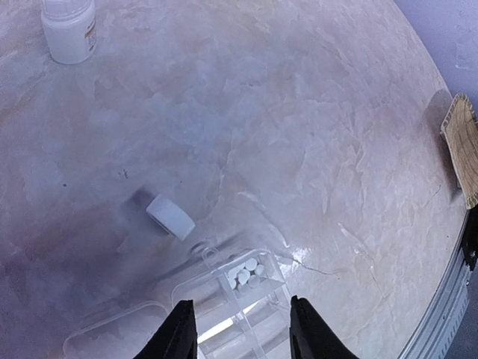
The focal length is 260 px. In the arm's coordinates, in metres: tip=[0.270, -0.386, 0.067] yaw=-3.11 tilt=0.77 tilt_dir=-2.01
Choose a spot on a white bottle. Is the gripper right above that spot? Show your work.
White bottle: at (69, 20)
Where the gripper would land: (202, 286)
Gap right in the image ≈ -0.090 m
Gap up in the image ≈ 0.134 m
Image right, in the arm's axes = (cos(yaw), sin(yaw)) = (cos(-3.11), sin(-3.11)) = (-1.000, -0.032)
Image up, in the arm's axes = (-sin(yaw), cos(yaw)) = (0.032, -1.000)
Move = gap right · image right + gap up · image up = -0.090 · (-1.000, -0.032) + 0.134 · (0.032, -1.000) = (0.094, -0.131) m
Target = tip + move = (0.270, -0.386) + (0.094, -0.131) = (0.364, -0.517) m
Distance to move = √(0.094² + (-0.131)²) = 0.161 m
Lined up (within 0.02 m)? 0.161 ≥ 0.02, so no
